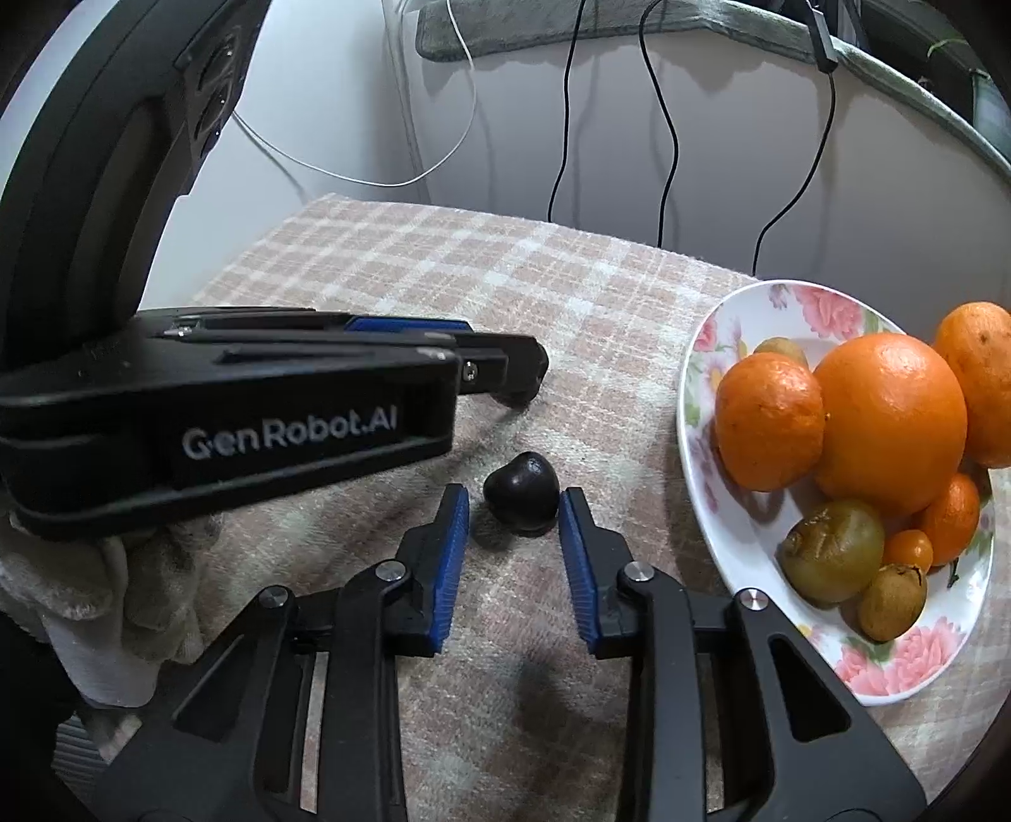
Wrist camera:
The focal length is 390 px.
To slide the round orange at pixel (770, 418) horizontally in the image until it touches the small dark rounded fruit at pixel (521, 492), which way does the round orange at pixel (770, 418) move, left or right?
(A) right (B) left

B

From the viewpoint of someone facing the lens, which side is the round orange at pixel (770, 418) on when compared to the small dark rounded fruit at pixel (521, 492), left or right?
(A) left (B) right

A

